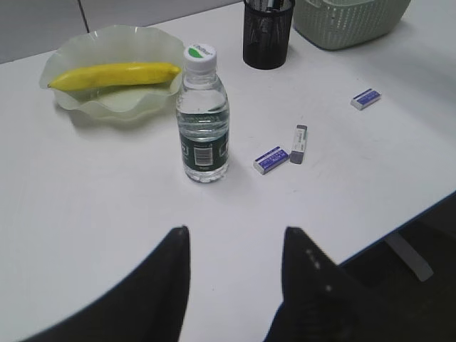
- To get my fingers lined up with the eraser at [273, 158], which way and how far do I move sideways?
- 54 millimetres right.
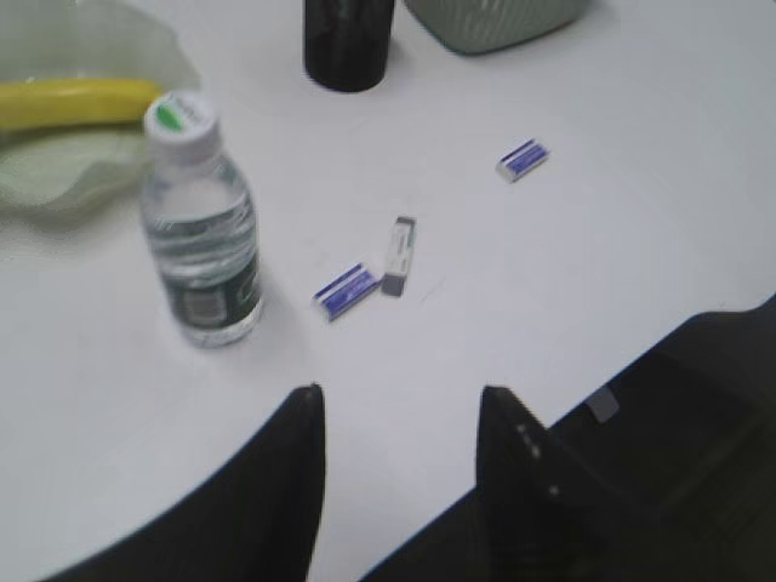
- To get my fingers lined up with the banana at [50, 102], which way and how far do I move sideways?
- 255 millimetres left.
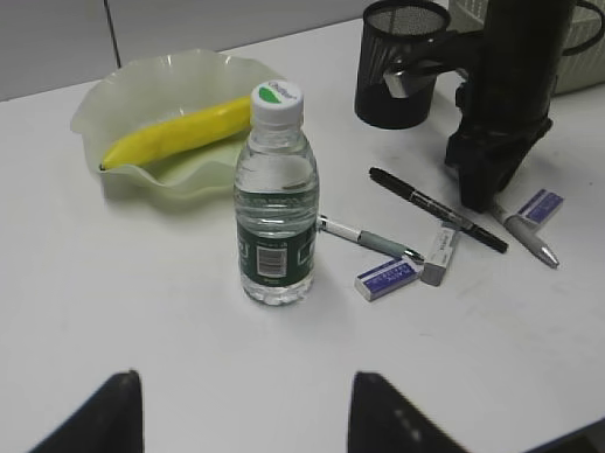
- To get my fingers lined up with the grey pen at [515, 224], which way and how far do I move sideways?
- 231 millimetres right.
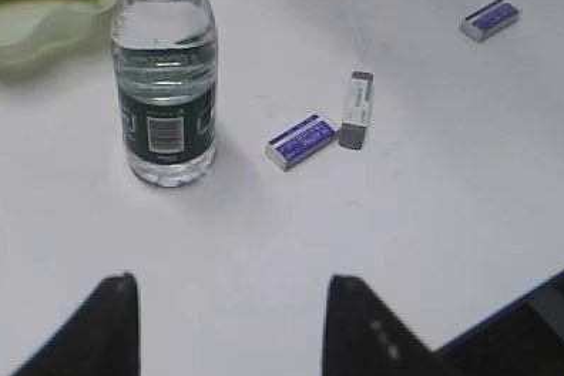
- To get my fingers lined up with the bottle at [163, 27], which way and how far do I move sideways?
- 31 millimetres left.
